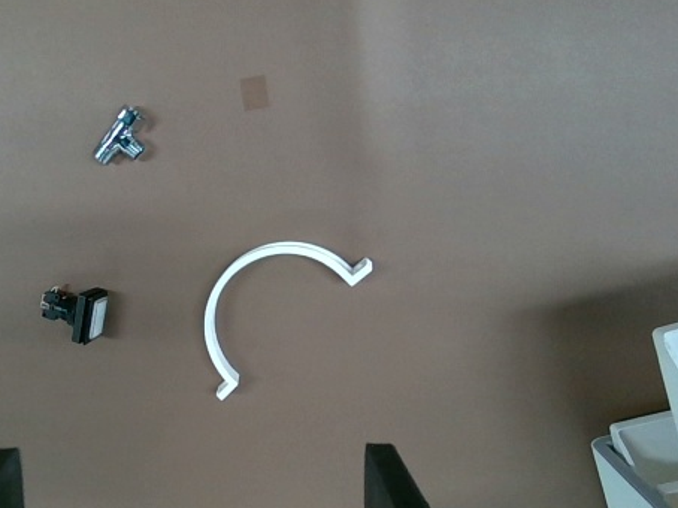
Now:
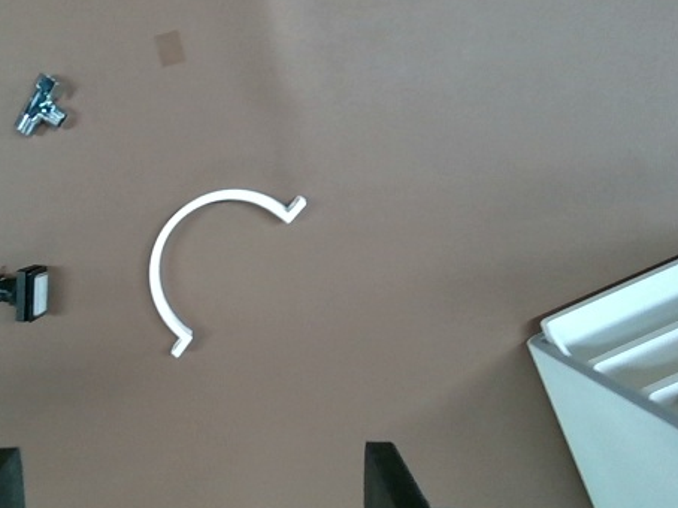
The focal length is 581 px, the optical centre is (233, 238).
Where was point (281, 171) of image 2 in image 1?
[352, 230]
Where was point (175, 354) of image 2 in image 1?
[219, 397]
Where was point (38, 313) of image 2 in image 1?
[93, 336]
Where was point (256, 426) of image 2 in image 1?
[290, 478]
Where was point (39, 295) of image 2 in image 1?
[96, 319]
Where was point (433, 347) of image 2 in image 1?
[487, 431]
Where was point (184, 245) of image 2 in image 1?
[243, 290]
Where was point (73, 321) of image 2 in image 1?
[126, 348]
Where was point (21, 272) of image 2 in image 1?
[82, 296]
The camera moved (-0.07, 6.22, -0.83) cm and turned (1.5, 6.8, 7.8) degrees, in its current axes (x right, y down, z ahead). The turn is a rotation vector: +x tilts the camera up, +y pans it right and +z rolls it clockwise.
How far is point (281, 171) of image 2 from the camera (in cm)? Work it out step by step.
In image 1: (352, 230)
Lens distortion: small
With the camera's turn undone = (352, 230) rotated by (-1.5, -6.8, -7.8) degrees = (281, 234)
Shift in y = 234 - 171 = 63 px
Pixels from centre = 234 - 238 = -4 px
Depth = (focal length × move down - pixels from centre × move ahead) / shift = (581 × 6.22 - (-4) × (-0.83)) / 63 = (3613.82 - 3.32) / 63 = 3610.5 / 63 = 57.3 cm
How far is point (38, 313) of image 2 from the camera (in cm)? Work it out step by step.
In image 1: (93, 336)
Lens distortion: small
With the camera's turn undone = (93, 336) rotated by (-1.5, -6.8, -7.8) degrees = (33, 379)
Shift in y = 379 - 313 = 66 px
Pixels from centre = 379 - 238 = 141 px
Depth = (focal length × move down - pixels from centre × move ahead) / shift = (581 × 6.22 - 141 × (-0.83)) / 66 = (3613.82 - (-117.03)) / 66 = 3730.85 / 66 = 56.5 cm
